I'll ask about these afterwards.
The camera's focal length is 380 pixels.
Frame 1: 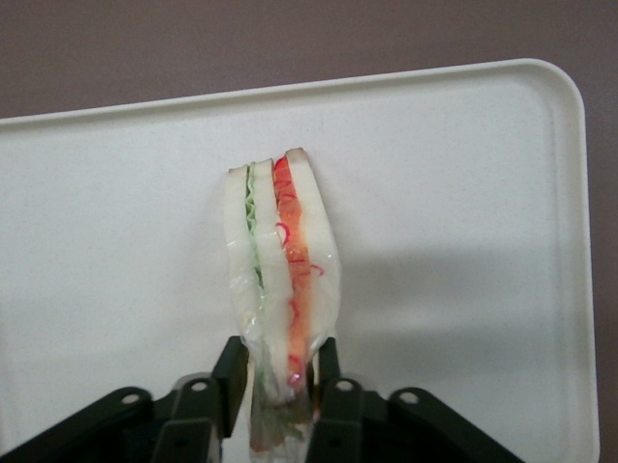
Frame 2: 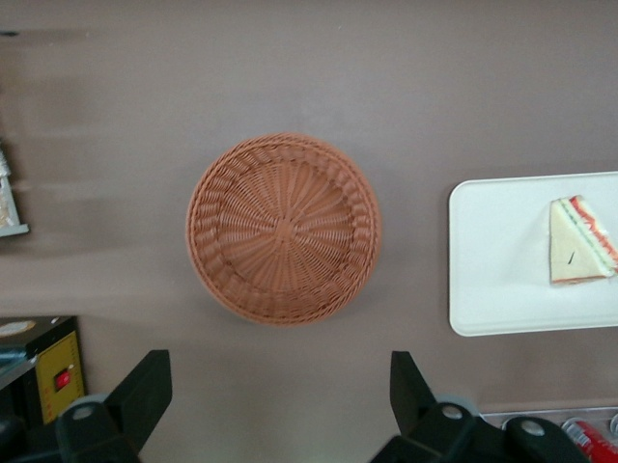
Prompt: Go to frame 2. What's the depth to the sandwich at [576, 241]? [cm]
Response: 57.4 cm

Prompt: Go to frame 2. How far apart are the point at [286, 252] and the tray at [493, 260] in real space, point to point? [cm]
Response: 34.9 cm

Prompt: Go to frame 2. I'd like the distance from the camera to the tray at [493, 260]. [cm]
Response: 62.9 cm

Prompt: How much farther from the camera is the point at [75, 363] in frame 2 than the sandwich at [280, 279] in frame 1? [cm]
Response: 47.2 cm

